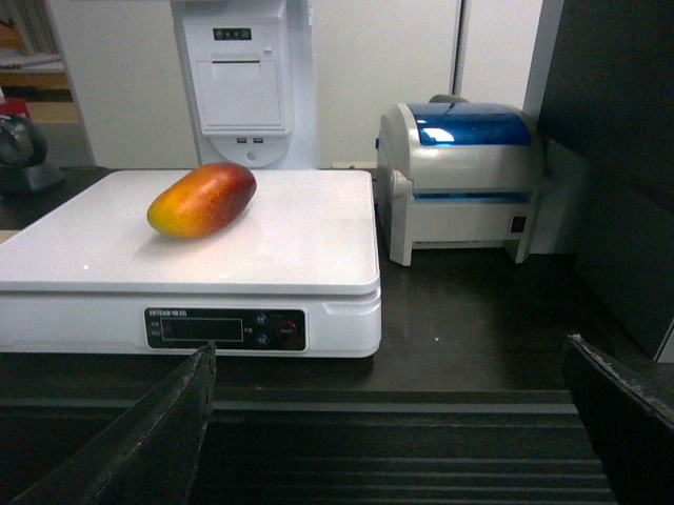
Prompt: Are the camera and the surface at (12, 218) separated by more than 0.92m? Return a boolean.
Response: false

Prompt: Are the camera and the dark red mango at (202, 201) separated by more than 0.2m? Return a boolean.
Response: true

Prompt: Are the camera and the surface at (468, 416) separated by more than 0.8m? Return a boolean.
Response: false

Prompt: Are the camera and the surface at (150, 173) separated by more than 0.2m? Return a boolean.
Response: true

